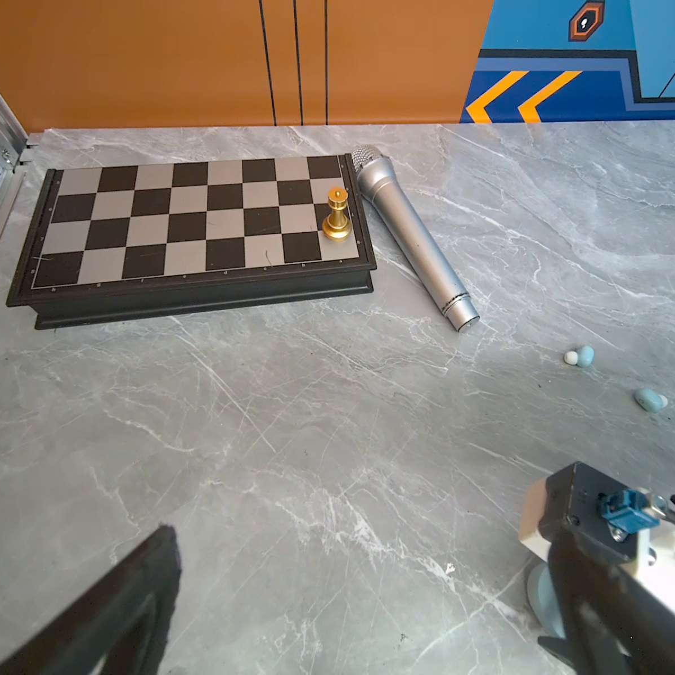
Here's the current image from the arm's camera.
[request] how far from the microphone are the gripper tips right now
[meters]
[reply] 0.339 metres
